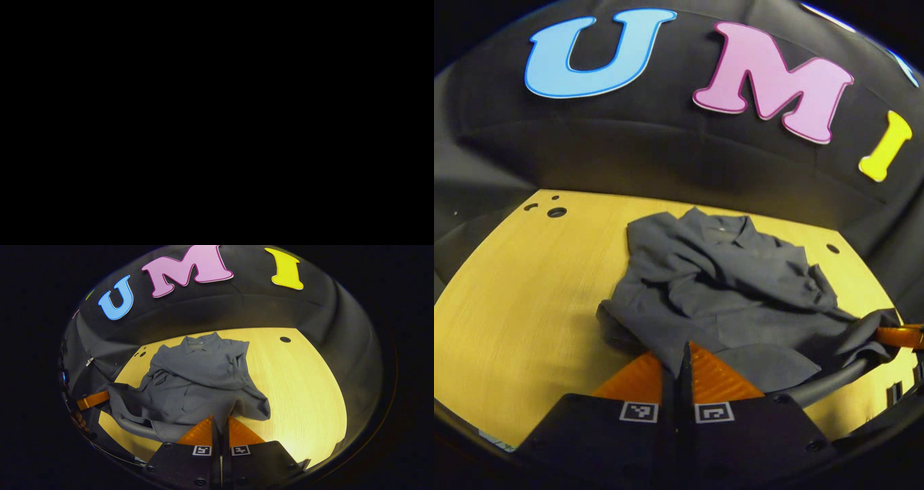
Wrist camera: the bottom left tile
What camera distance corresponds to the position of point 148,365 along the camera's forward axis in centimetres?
50.8

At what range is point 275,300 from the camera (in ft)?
1.15

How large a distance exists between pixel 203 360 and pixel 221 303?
1.010 ft

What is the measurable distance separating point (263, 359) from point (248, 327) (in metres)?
0.28

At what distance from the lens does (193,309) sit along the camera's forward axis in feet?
1.44

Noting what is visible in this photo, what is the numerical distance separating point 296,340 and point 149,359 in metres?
0.81

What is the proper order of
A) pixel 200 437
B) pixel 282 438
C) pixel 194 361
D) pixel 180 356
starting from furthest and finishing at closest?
pixel 180 356 → pixel 194 361 → pixel 282 438 → pixel 200 437

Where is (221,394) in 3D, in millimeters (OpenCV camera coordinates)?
(13, 81, 307)

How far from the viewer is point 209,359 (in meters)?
0.41

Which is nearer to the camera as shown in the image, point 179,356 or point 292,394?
point 292,394

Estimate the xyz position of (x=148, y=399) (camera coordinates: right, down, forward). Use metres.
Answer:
(-0.251, 0.121, 0.327)

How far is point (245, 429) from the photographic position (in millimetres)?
102

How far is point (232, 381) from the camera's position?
0.28 m

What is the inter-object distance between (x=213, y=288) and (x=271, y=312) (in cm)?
30.6

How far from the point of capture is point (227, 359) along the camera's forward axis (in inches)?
15.20

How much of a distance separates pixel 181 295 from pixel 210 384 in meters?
0.45

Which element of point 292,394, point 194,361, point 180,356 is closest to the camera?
point 292,394

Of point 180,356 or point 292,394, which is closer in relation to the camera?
point 292,394

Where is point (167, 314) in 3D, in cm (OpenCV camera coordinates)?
(-26.2, -32.8, 45.5)

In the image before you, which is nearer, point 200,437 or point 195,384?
point 200,437

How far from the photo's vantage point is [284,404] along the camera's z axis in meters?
0.25

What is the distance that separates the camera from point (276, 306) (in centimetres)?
38.4

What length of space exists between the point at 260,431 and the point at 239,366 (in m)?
0.23
